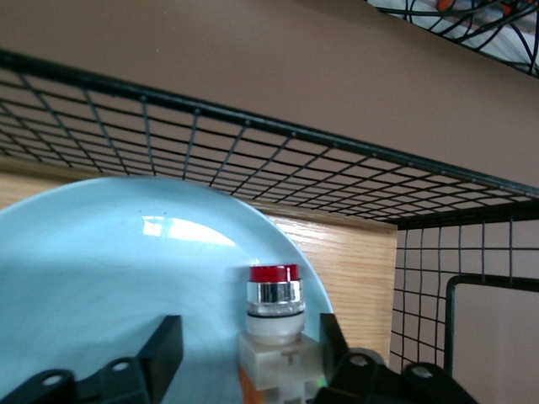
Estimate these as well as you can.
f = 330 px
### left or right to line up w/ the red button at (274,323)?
Right.

